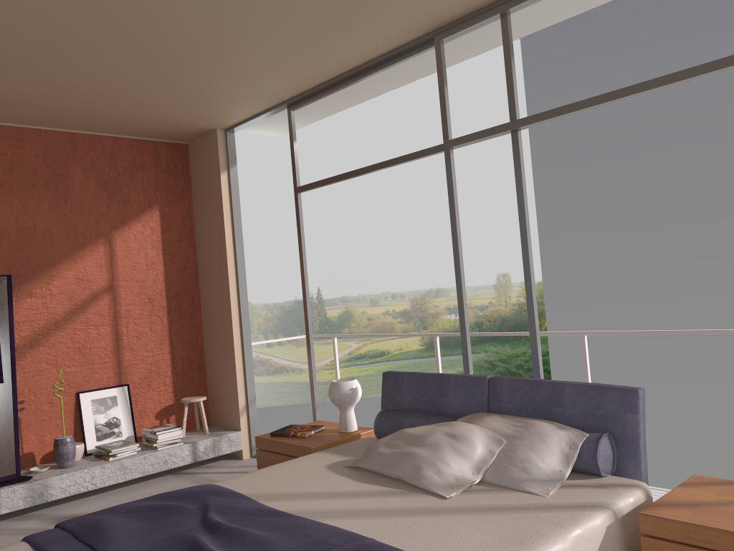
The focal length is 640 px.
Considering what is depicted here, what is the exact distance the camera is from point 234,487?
10.4 ft

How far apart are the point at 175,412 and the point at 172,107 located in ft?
9.47

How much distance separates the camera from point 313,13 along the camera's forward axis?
3.79m

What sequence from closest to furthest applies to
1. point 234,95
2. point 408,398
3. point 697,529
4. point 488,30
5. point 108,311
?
point 697,529
point 408,398
point 488,30
point 234,95
point 108,311

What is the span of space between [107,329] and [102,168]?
1.49 metres

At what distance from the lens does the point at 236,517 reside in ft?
8.63

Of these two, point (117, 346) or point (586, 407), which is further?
point (117, 346)

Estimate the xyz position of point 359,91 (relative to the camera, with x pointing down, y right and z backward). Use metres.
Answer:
(-1.54, -0.06, -5.34)

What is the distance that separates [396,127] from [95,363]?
19.0 meters

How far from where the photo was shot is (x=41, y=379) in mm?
5404

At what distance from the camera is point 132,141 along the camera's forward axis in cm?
611

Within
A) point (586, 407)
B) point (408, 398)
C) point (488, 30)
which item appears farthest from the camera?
point (488, 30)

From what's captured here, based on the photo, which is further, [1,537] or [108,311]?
[108,311]

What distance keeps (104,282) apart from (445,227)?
60.3 feet

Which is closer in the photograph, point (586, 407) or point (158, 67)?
point (586, 407)

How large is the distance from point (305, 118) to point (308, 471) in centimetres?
368

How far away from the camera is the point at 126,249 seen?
5991mm

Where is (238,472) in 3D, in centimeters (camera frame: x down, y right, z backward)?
(173, -113, -558)

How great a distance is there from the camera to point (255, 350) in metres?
22.8

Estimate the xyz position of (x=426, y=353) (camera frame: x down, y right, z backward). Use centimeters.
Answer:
(283, 218, -2315)

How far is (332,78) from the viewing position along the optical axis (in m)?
4.95

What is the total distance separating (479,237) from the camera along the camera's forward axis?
920 inches

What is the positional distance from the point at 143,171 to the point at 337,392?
3314 mm
